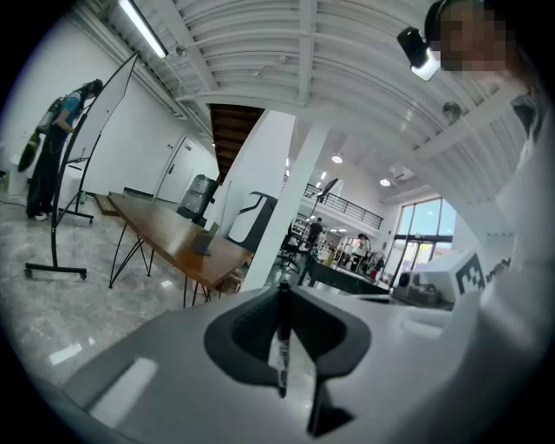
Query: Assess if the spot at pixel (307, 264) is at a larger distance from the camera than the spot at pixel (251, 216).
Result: no
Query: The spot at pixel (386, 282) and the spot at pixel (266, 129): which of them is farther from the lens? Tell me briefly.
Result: the spot at pixel (386, 282)
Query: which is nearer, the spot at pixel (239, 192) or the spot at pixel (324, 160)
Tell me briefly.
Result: The spot at pixel (239, 192) is closer.
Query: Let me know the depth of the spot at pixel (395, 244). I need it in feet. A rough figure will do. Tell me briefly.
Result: About 18 ft from the camera.
